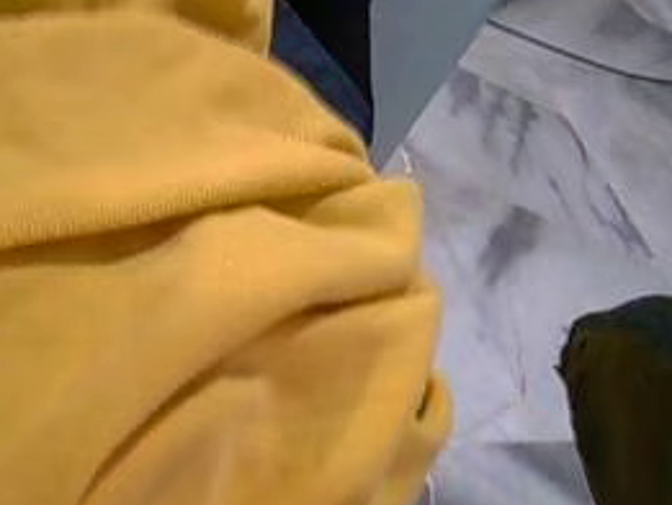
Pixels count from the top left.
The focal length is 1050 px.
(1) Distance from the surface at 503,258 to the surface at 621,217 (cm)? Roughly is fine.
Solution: 23
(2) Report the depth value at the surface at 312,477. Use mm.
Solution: 205
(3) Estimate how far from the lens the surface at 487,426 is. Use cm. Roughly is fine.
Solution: 113
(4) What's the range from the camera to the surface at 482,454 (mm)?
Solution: 1101
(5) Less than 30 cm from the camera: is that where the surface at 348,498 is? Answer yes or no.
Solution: Yes
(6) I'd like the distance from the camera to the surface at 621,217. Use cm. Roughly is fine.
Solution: 145
